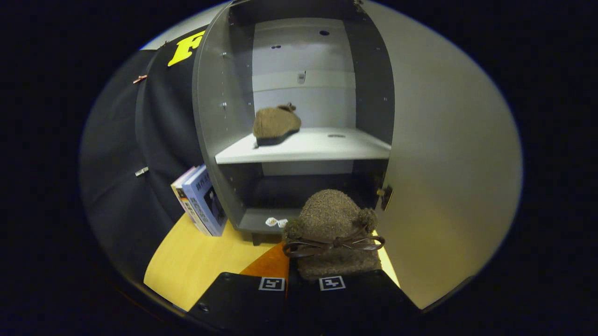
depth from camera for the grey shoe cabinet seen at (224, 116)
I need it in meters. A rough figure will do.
The z-distance from the camera to the grey shoe cabinet seen at (224, 116) is 0.28 meters.
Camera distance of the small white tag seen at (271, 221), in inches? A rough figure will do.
The distance from the camera to the small white tag seen at (271, 221) is 14 inches.
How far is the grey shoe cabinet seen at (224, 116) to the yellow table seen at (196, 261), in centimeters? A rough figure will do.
The grey shoe cabinet seen at (224, 116) and the yellow table seen at (196, 261) sit about 48 centimeters from each other.
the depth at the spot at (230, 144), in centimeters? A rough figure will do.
Relative to the camera, the spot at (230, 144) sits at a depth of 32 centimeters.
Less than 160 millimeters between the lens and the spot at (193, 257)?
no
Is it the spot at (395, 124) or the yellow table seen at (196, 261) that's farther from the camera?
Measured from the camera, the farther of the spot at (395, 124) and the yellow table seen at (196, 261) is the yellow table seen at (196, 261).
